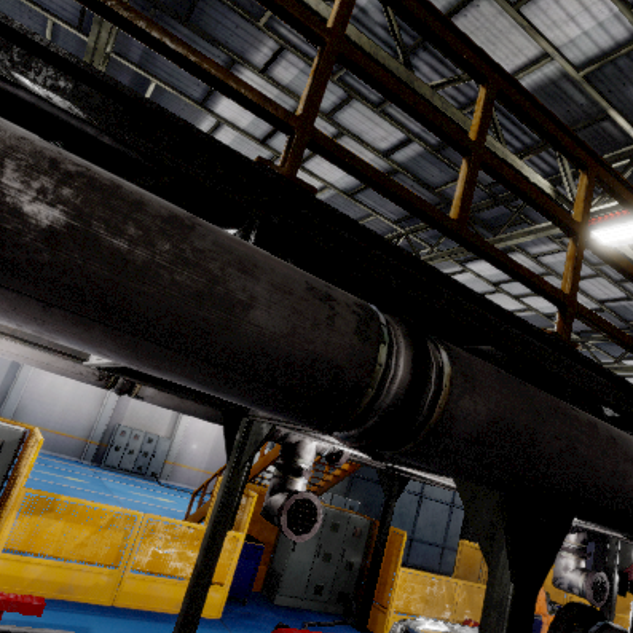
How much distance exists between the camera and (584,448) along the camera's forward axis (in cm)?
218

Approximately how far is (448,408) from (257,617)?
33.2 ft

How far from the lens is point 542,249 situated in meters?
11.9

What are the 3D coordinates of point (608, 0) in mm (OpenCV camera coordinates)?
(3474, -3764, 6111)

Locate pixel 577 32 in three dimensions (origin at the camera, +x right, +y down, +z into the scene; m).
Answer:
(3.36, -3.66, 6.60)

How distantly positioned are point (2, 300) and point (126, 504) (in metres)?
18.5

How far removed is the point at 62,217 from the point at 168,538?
9096 millimetres

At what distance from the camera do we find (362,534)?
496 inches

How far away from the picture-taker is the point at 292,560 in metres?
11.6

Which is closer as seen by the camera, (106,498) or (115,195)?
(115,195)

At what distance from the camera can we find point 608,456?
89.3 inches

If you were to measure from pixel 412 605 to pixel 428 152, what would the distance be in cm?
989

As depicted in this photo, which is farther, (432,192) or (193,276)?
(432,192)

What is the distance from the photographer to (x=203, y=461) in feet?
91.3

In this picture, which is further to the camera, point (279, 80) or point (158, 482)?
point (158, 482)

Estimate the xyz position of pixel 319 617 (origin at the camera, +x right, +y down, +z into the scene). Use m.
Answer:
(0.06, 6.68, 11.34)

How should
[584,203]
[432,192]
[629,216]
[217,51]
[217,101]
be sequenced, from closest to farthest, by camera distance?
[584,203] → [629,216] → [217,51] → [217,101] → [432,192]

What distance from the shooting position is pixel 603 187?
3.54 meters

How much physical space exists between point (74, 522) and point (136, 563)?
1305mm

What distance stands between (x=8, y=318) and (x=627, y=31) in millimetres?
7781

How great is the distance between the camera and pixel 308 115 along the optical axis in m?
2.25

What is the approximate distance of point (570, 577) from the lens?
9.45 meters

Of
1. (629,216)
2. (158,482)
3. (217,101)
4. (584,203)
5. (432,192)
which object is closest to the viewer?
(584,203)
